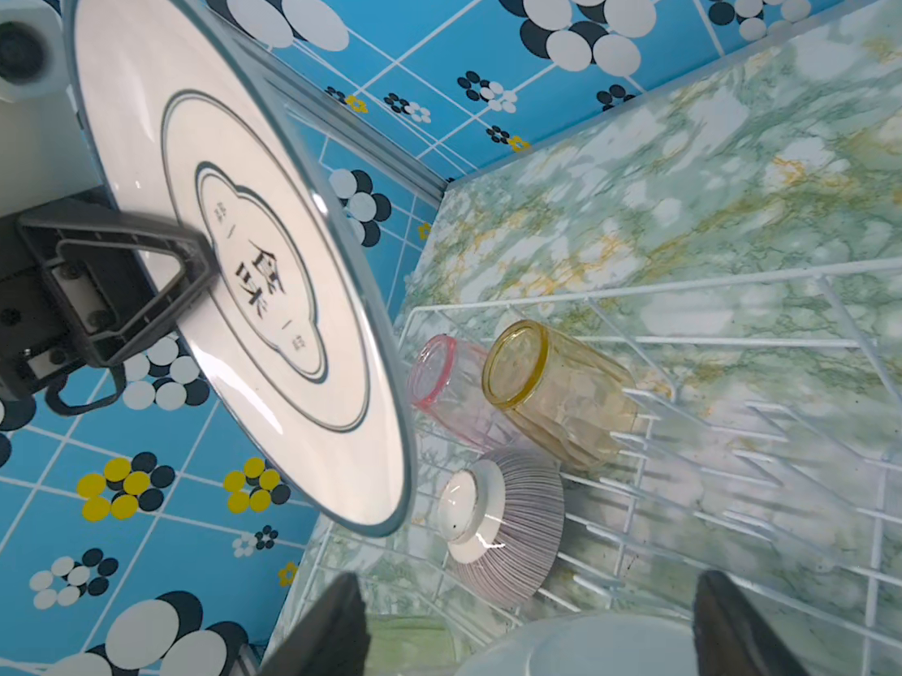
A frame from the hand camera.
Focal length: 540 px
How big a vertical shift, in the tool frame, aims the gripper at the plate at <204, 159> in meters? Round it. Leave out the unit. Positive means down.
-0.04

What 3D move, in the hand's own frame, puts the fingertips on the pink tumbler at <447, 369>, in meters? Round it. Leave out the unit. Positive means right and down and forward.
-0.06, 0.17, 0.31

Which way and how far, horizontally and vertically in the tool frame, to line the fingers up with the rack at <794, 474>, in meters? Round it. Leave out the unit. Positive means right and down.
0.16, 0.15

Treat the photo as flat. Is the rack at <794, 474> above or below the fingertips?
above

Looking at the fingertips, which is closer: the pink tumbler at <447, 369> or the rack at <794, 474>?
rack

